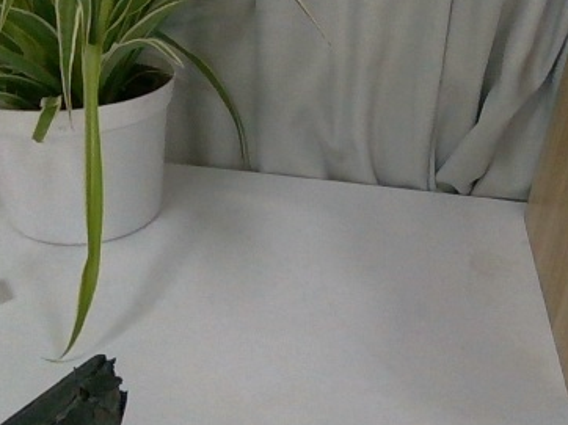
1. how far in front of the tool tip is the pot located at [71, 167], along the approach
37.3 centimetres
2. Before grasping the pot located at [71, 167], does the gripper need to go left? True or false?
true
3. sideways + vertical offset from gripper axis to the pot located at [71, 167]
left 19.5 centimetres / down 10.9 centimetres
